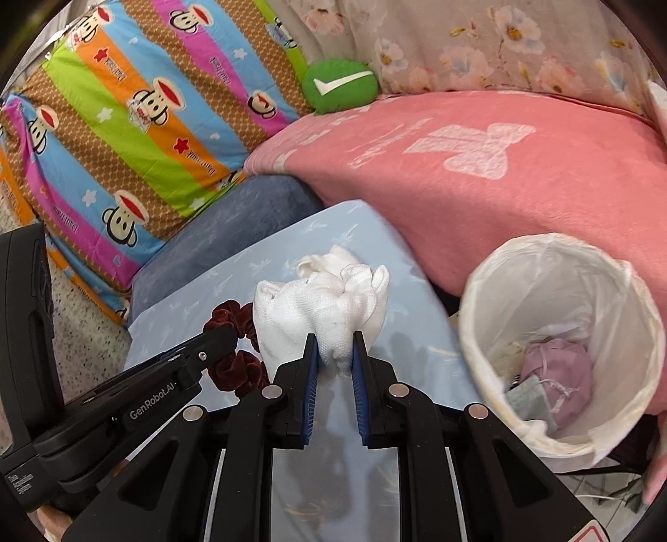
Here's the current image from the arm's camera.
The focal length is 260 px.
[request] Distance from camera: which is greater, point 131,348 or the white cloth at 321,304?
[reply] point 131,348
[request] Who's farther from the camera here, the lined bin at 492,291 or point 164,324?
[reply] point 164,324
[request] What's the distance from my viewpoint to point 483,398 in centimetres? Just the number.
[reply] 17.3
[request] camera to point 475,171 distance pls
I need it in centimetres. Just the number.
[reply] 32.3
